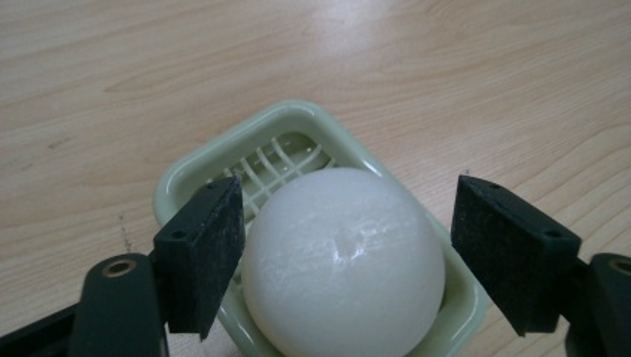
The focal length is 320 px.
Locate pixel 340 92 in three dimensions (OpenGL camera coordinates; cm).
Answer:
(1.5, 5.2, -19.5)

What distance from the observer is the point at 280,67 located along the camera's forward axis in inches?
7.91

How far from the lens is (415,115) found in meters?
0.192

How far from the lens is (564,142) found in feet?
0.624

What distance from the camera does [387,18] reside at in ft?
0.749

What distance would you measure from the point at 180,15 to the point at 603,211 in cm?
27.9

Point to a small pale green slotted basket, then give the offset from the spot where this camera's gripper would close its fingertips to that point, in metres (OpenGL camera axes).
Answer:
[289,122], offset (-0.022, 0.033, -0.036)

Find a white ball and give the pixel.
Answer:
(343,261)

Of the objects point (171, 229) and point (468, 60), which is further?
point (468, 60)

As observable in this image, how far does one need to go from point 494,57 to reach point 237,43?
173mm

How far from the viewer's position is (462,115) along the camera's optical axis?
19.4 cm

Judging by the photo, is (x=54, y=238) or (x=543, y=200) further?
(x=543, y=200)

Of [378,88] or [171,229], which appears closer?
[171,229]

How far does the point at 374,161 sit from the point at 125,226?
11.9 centimetres

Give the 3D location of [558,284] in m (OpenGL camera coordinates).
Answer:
(0.051, -0.022, -0.067)

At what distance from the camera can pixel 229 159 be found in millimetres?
143

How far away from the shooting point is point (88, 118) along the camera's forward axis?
175mm

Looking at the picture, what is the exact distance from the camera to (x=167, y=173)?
0.429ft

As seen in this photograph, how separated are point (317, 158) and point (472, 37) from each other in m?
0.157
